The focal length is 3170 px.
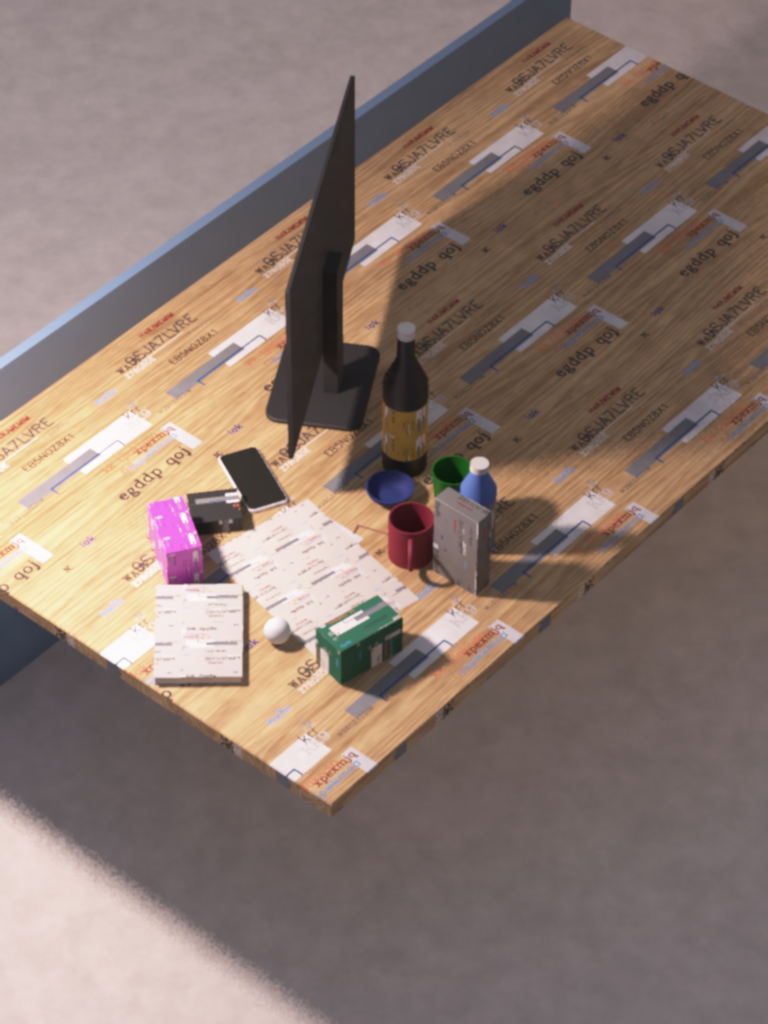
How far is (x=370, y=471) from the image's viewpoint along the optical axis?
17.551 ft

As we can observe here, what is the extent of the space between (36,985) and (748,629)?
151.6cm

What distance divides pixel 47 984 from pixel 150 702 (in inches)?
25.90

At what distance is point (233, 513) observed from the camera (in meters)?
5.231

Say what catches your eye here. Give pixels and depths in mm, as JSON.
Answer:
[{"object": "mug", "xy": [410, 535], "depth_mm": 5127}, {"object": "ball", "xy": [277, 630], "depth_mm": 5029}]

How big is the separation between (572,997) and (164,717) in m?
0.952

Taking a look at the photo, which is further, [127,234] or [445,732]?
[127,234]

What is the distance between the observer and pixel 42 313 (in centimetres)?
657.8

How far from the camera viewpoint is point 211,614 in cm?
508.2

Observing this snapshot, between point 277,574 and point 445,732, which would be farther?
point 445,732

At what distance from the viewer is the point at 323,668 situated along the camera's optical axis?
16.468 feet

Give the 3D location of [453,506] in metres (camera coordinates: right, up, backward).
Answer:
(0.111, 0.009, -5.051)

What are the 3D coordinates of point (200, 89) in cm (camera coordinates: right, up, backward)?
(-41.3, 95.0, -713.9)

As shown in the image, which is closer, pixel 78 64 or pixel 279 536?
pixel 279 536

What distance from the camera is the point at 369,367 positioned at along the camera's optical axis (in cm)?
552.5

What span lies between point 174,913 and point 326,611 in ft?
2.219

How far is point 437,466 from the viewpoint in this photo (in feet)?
17.105

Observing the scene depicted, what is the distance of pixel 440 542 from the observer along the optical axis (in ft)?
16.803
